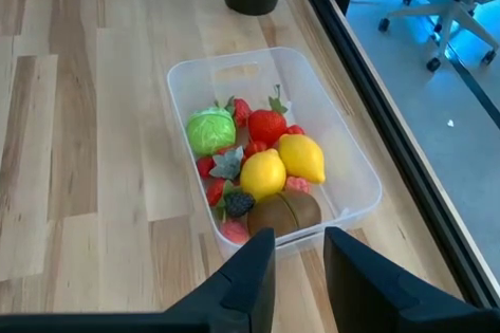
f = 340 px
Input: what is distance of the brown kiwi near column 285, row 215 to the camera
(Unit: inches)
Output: 11.6 inches
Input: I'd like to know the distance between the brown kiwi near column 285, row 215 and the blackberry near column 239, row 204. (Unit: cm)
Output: 4.5 centimeters
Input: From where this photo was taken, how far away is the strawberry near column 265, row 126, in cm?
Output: 35.3 centimeters
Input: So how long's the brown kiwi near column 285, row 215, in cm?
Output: 6.7 centimeters
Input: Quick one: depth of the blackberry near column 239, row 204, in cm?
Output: 30.9 centimeters
